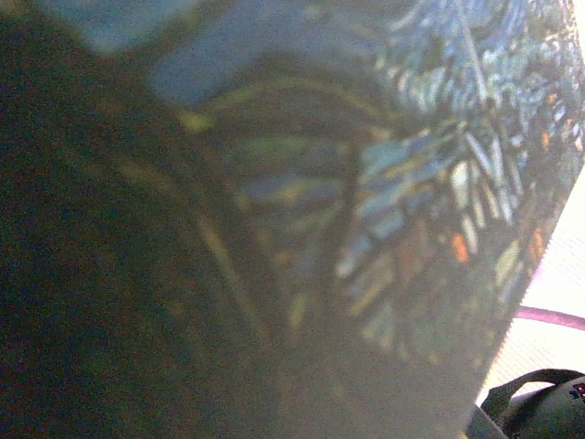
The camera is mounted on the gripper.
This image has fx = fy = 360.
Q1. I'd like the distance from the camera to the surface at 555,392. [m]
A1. approx. 0.201 m

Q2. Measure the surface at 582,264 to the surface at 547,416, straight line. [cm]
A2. approx. 55.0 cm

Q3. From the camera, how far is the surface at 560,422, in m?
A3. approx. 0.188 m

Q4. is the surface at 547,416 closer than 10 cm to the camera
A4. no

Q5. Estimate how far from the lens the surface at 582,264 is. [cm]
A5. approx. 60.5 cm

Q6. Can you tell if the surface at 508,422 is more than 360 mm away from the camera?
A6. no

